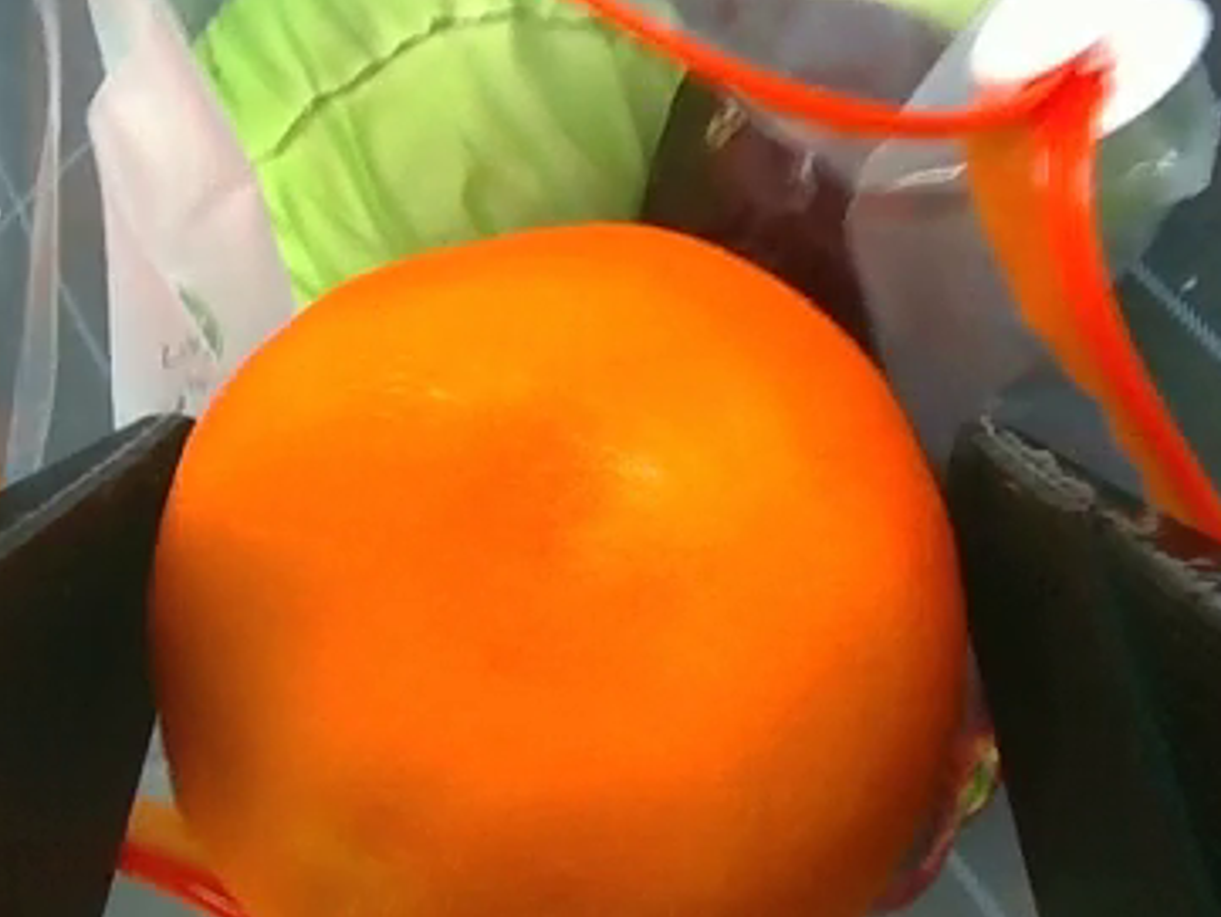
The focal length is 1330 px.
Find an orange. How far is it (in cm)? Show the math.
Location: (563, 624)
Endpoints: (200, 418), (913, 860)
Size in the image = sqrt((913 - 200)^2 + (860 - 418)^2) = 839 px
True size: about 7.5 cm
Distance = focal length * true size / size in the image = 1330 * 7.5 / 839 = 11.9 cm
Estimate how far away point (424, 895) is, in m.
0.105
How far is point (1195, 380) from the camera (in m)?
0.271
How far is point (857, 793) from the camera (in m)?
0.110
